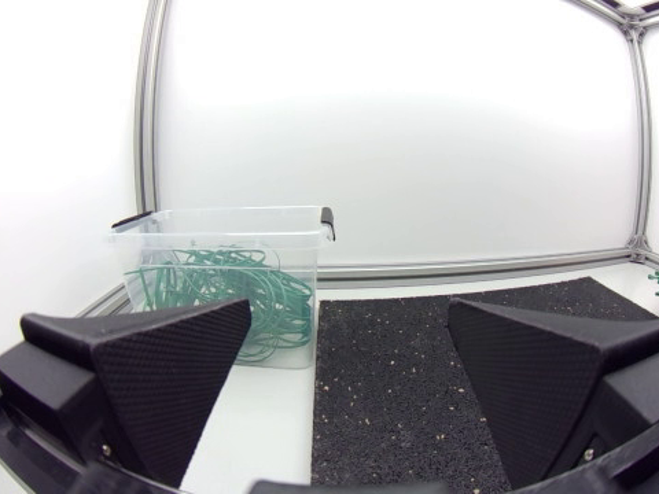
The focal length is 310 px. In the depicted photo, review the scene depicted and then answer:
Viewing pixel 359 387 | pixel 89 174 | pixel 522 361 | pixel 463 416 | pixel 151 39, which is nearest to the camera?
pixel 522 361

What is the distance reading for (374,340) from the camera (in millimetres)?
402

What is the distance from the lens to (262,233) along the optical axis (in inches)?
11.76

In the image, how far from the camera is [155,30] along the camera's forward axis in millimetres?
474

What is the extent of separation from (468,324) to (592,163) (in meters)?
0.847

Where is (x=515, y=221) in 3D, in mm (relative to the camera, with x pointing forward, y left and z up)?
(630, -431, 53)

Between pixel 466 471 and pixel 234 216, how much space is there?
0.446 metres

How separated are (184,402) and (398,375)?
29.5 centimetres

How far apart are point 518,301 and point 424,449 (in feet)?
1.194

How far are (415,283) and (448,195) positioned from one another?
0.648 feet

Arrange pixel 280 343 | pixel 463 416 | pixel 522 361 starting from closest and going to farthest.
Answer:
1. pixel 522 361
2. pixel 463 416
3. pixel 280 343

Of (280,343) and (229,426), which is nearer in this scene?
(229,426)

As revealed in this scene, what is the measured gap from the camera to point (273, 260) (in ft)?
1.015

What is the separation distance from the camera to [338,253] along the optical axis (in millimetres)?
649

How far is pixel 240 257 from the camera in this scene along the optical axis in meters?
0.308

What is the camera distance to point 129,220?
1.222 ft

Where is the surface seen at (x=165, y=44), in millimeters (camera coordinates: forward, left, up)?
(522, 382, 445)

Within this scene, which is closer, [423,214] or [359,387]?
[359,387]

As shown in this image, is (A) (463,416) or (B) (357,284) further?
(B) (357,284)

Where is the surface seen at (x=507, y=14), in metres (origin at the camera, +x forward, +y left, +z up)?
(0.493, -0.417, 0.547)

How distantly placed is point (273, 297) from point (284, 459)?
0.551ft

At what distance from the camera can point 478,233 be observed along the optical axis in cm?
63.8

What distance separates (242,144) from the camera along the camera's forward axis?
590mm
